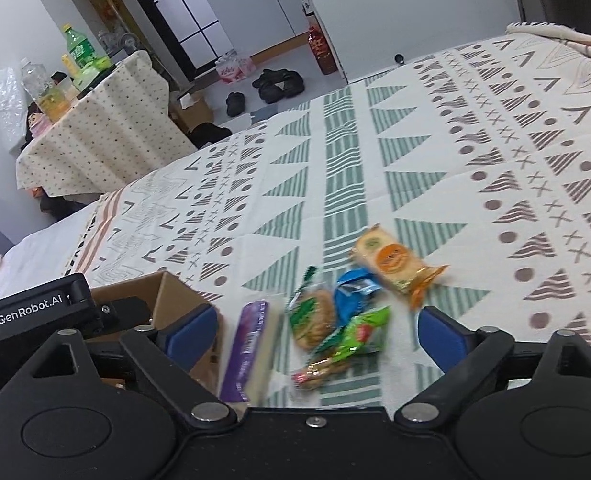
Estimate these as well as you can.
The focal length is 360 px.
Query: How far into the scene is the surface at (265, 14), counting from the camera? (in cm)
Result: 228.8
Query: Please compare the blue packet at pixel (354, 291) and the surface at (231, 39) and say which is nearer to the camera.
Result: blue packet at pixel (354, 291)
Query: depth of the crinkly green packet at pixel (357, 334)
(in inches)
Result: 10.5
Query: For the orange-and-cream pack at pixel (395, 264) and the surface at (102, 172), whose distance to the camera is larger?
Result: surface at (102, 172)
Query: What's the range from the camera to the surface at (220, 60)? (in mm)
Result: 2407
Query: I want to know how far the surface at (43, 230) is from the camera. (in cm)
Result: 99.0
